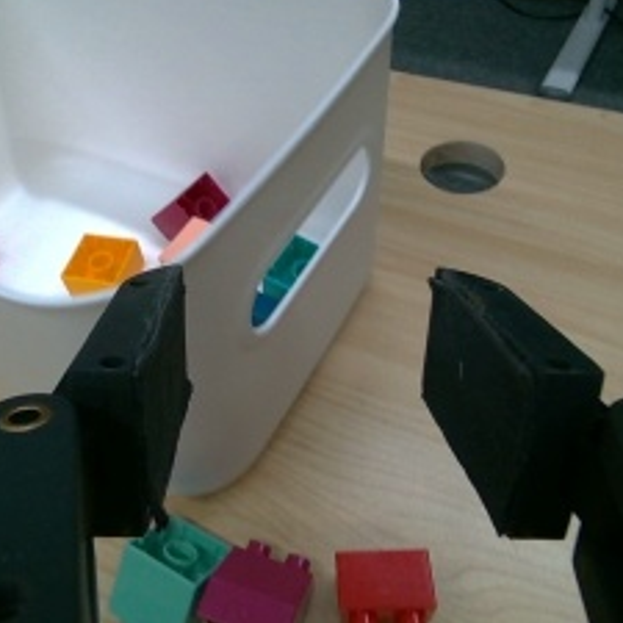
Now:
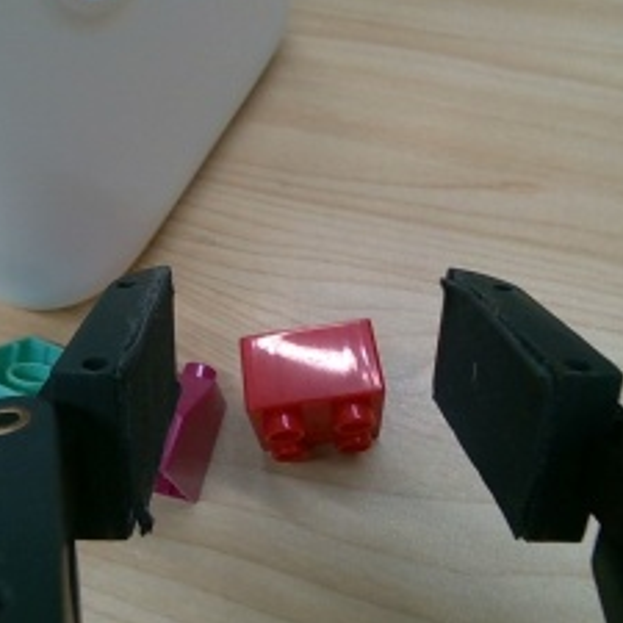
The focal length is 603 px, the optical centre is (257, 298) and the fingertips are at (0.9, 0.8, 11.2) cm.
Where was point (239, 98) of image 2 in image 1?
[335, 329]
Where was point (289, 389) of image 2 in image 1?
[368, 595]
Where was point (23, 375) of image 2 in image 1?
[174, 552]
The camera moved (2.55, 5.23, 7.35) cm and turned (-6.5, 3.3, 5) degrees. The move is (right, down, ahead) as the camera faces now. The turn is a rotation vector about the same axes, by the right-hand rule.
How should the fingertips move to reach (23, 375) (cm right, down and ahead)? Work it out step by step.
Match in image 1: (174, 552)
Lens distortion: small
Corrected for the turn = (174, 552) rotated by (6.5, -3.3, -5) degrees = (161, 484)
Parallax in x = 161 - 23 = 138 px
Pixels from centre = 161 - 257 = -96 px
Depth = (focal length · move right - pixels from centre · move ahead) / parallax = (603 · 2.55 - (-96) · 7.35) / 138 = (1537.65 - (-705.6)) / 138 = 2243.25 / 138 = 16.3 cm
Right of the camera = (x - centre x) · depth / focal length = (23 - 257) · 16.3 / 603 = -6.3 cm
Down from the camera = (y - centre y) · depth / focal length = (375 - 298) · 16.3 / 603 = 2.1 cm
Offset = (right, down, depth) - fingertips = (-6.3, 2.1, 16.3) - (0.9, 0.8, 11.2) = (-7.2, 1.3, 5.1) cm
Between the fingers? no
